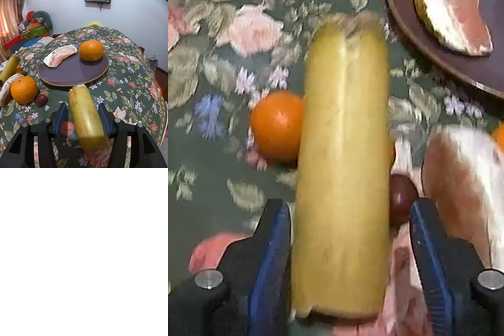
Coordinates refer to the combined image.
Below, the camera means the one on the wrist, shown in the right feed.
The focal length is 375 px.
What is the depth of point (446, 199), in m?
0.150
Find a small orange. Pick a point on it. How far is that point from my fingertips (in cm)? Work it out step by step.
Where the fingertips would meet: pixel (351, 211), depth ≈ 13.1 cm
Small orange: pixel (279, 127), depth ≈ 16.1 cm
Forward = object depth - fingertip depth = 16.1 - 13.1 = 3.0 cm
Right of the fingertips ≈ -3.2 cm
Down from the fingertips ≈ -2.9 cm
Distance = √(forward² + right² + down²) = √(3.0² + (-3.2)² + (-2.9)²) = 5.3 cm
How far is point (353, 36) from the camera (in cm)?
15.7
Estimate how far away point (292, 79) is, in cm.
21.2
